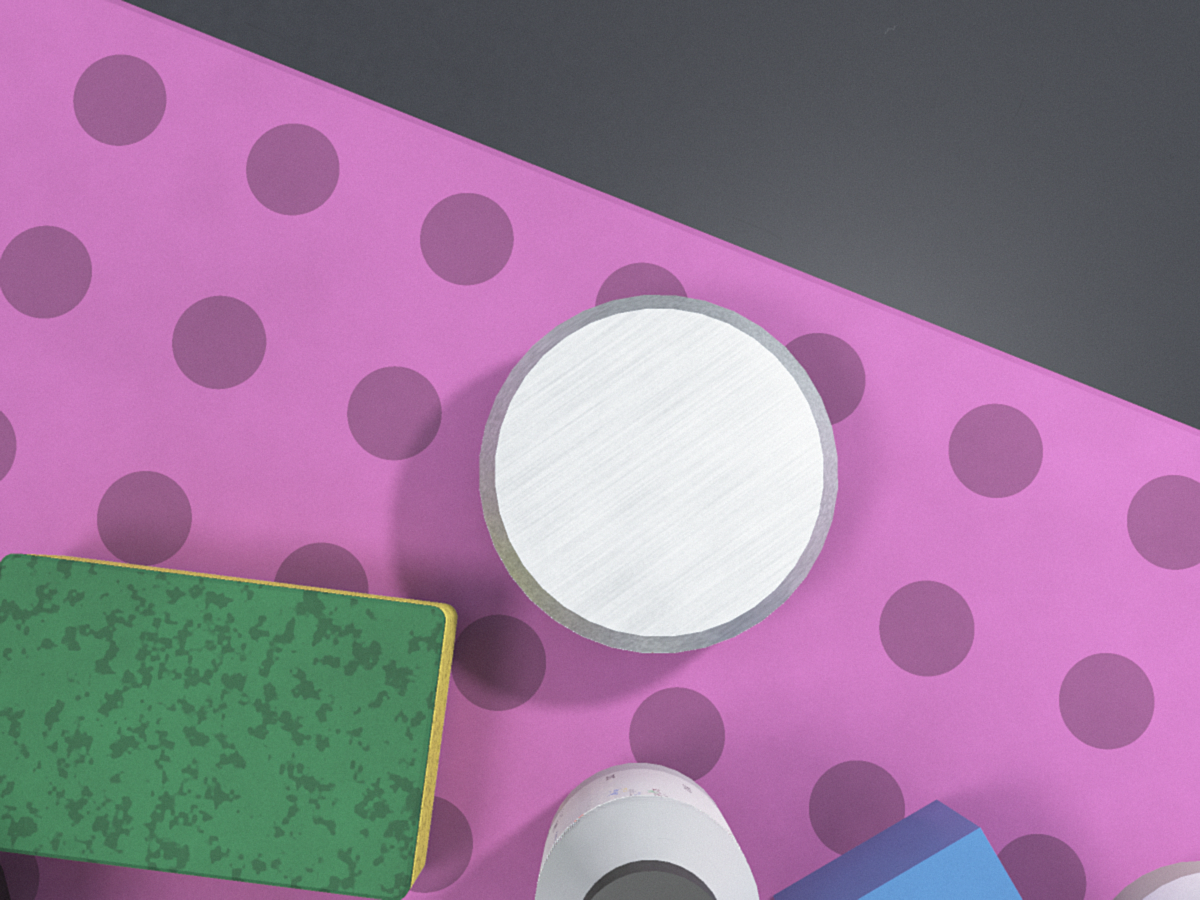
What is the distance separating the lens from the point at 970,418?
43.3 cm

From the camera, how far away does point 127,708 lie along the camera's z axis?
0.389 meters

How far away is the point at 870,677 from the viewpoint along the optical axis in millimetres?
428

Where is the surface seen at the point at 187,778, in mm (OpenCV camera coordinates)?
(-94, 75, 387)

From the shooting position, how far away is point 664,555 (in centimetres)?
39.5

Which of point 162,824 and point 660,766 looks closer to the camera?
point 162,824

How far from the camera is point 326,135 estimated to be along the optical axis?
0.438 metres

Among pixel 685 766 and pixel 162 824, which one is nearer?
pixel 162 824

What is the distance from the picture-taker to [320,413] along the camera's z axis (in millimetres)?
433

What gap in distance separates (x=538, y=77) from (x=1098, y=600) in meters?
0.892

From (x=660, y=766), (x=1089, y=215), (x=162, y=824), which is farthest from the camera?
(x=1089, y=215)

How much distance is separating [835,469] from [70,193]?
20.8cm

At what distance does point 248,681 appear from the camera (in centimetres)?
38.9

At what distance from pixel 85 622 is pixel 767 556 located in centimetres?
15.8

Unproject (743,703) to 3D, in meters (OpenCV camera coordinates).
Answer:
(0.036, 0.064, 0.427)

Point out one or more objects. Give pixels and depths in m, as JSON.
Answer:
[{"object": "sponge", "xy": [219, 724], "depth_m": 0.388}]

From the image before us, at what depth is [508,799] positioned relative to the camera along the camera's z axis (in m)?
0.425

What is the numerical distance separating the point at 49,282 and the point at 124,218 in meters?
0.025
